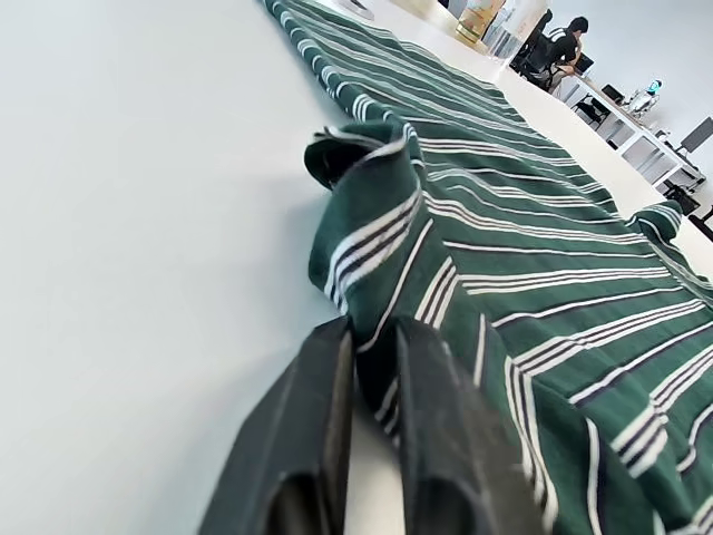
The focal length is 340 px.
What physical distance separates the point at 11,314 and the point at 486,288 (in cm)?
15.2

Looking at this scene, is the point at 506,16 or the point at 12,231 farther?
the point at 506,16

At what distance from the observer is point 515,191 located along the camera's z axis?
255mm

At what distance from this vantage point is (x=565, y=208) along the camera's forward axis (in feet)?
0.92

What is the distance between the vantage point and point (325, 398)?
0.06 m

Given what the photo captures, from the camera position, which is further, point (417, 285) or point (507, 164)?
point (507, 164)

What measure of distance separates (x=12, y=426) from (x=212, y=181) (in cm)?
8.8

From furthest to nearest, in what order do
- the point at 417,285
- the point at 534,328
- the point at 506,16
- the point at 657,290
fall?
the point at 506,16 → the point at 657,290 → the point at 534,328 → the point at 417,285

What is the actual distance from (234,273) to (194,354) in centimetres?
2.8

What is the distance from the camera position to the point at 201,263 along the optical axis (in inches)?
3.95

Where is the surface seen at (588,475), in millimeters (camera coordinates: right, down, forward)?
(70, 57, 105)

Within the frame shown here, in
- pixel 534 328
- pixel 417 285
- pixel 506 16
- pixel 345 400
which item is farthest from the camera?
pixel 506 16

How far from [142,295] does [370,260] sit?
61mm

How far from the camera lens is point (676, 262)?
1.157 feet

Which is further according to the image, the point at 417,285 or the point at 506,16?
the point at 506,16

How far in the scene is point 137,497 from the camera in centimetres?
6.7

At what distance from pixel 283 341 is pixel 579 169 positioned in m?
0.42

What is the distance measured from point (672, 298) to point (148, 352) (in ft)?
1.14

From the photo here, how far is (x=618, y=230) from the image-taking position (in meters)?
0.32

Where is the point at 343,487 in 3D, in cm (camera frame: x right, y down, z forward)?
(-0.4, 3.7, 6.3)

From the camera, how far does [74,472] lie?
2.54 inches

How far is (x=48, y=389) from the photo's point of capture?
0.228ft

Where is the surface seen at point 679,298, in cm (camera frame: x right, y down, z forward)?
(25.6, 0.6, 27.3)
